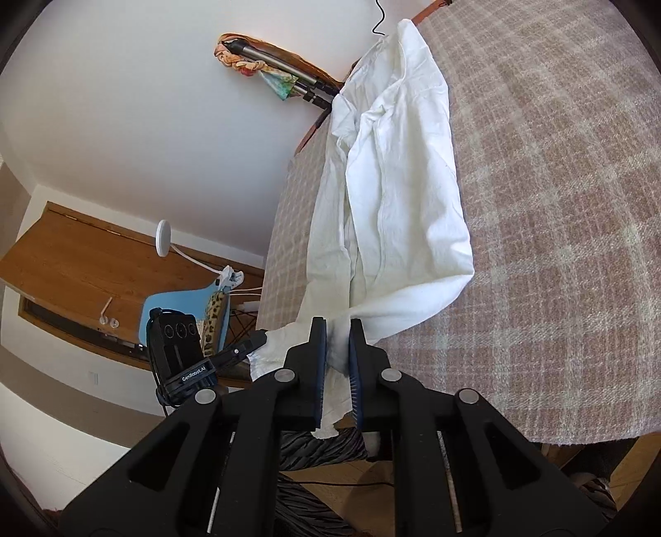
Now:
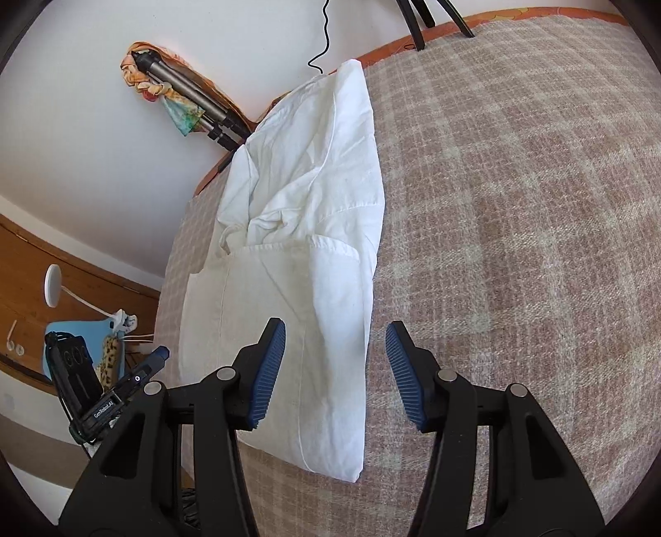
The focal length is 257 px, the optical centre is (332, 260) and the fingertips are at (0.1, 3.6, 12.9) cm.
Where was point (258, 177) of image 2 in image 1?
[357, 110]
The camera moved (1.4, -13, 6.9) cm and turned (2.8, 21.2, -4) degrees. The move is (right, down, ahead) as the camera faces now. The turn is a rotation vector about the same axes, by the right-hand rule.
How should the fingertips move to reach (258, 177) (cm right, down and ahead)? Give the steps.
In image 1: (357, 110)
Lens distortion: too large to triangulate
Estimated depth: about 30.0 cm
Right of the camera: about -9.2 cm
Down from the camera: about -10.4 cm
Offset = (right, down, depth) - fingertips = (-9.2, -10.4, 30.0) - (0.1, 3.6, 12.9) = (-9.3, -14.0, 17.1) cm
Would closing now pinch that exact spot? no
